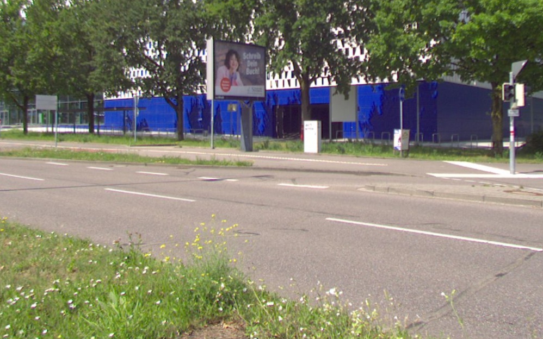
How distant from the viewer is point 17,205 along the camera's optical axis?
1031 cm

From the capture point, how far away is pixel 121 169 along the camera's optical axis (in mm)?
20879

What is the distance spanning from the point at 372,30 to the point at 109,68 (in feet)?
81.1

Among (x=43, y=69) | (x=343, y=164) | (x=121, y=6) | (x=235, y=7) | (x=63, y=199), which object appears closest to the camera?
(x=63, y=199)

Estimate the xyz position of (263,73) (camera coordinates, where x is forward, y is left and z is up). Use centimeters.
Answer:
(2795, 41, 489)

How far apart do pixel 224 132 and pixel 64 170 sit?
115 ft

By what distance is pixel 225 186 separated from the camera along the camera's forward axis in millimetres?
13894

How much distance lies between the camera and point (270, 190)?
1289cm

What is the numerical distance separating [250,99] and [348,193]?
16.0 metres

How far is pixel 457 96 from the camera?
44995mm

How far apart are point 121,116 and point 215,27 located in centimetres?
3350

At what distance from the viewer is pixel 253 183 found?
14.5 meters

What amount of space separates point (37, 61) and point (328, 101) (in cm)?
2422

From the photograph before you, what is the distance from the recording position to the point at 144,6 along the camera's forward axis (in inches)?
1379

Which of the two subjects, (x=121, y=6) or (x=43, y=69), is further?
(x=43, y=69)

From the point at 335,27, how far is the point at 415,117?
12.7 meters

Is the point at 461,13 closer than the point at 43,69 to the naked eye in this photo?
Yes

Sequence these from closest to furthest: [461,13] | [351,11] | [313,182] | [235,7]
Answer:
[313,182], [461,13], [351,11], [235,7]

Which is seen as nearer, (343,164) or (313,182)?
(313,182)

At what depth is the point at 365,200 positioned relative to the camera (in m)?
10.8

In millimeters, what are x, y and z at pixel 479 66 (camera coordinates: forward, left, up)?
(24867, -9637, 4647)

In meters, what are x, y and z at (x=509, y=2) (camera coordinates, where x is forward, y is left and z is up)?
(21.66, -9.76, 6.65)

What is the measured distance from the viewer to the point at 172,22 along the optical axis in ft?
119
